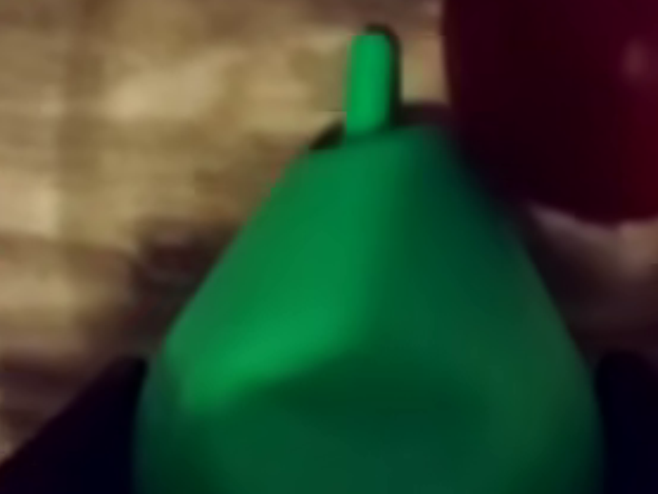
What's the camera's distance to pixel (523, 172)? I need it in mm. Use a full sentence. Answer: The z-distance from the camera to pixel (523, 172) is 118 mm.
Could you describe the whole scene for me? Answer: A green object with a tapered, faceted body and a bright green peg fills much of the view, with dark shapes at the lower left and right edges. A shiny dark red rounded object sits in the upper right corner. Behind them is a blurry surface in mottled tan and brown.
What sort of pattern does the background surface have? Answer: Blurry, wood-like tan and brown streaks
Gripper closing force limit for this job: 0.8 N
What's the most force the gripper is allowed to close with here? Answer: 0.8 N
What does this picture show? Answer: A blurry close-up of a green, faceted object with a short stem-like peg on top, beside a dark red rounded object on a brown, wood-like surface.
